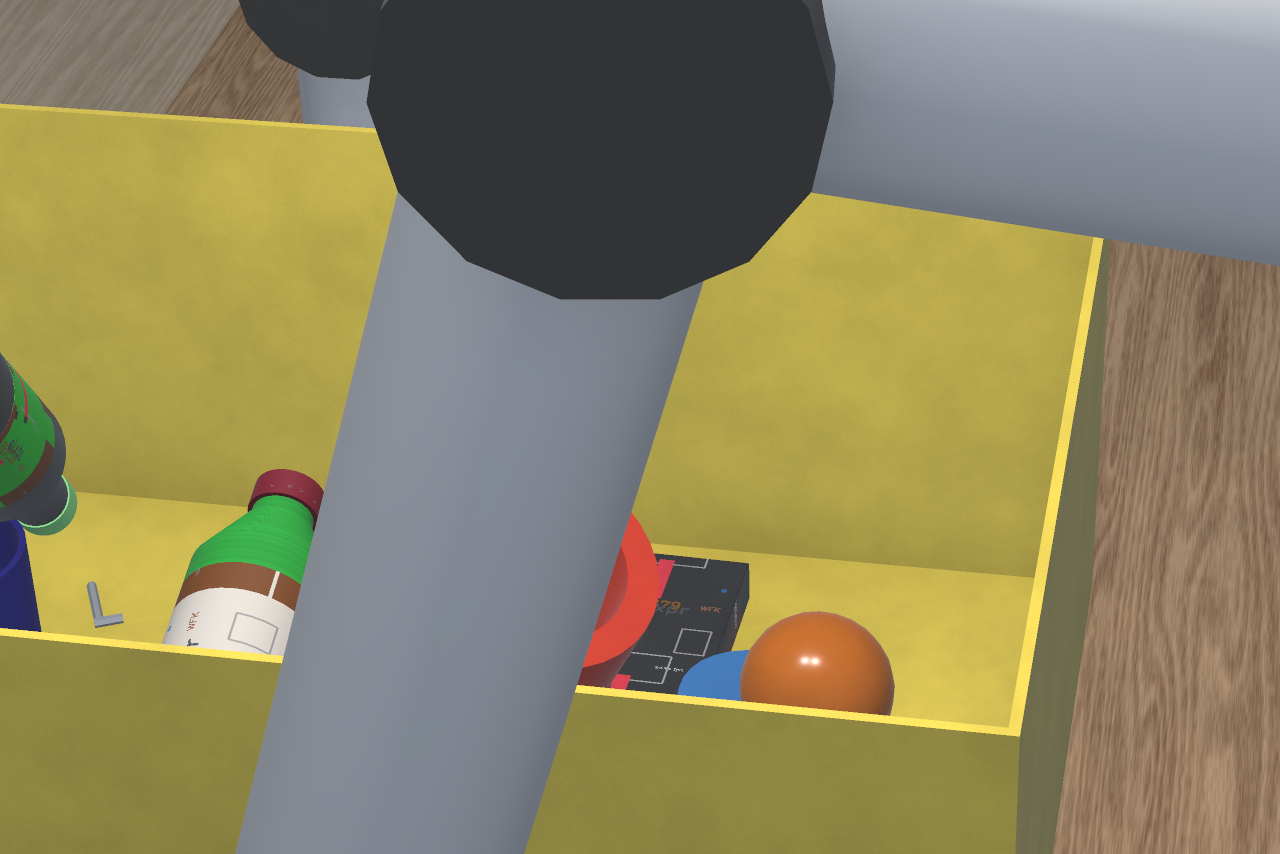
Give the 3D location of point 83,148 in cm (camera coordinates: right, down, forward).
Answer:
(-26.2, -13.1, 149.9)

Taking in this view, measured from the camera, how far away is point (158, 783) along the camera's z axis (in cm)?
116.7

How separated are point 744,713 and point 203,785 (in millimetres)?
210

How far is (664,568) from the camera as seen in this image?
150.2 centimetres

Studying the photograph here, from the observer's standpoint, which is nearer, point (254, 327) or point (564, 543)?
point (564, 543)

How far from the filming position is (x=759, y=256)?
1456 millimetres

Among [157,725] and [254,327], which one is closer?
[157,725]

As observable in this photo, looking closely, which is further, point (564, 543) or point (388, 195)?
point (388, 195)

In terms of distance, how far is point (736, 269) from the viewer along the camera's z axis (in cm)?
146.2

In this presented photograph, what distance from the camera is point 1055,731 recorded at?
4.263 feet

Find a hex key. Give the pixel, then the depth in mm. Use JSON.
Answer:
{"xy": [98, 609], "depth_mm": 1519}

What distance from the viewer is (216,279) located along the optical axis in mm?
1524

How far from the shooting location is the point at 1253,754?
141.2 cm

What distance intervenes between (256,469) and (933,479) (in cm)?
33.9

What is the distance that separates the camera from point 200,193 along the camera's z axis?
149.9 centimetres

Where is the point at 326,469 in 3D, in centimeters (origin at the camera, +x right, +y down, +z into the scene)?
(-15.5, 2.1, 157.2)

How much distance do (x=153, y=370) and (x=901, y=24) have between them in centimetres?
86.2

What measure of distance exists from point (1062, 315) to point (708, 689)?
23.4 centimetres
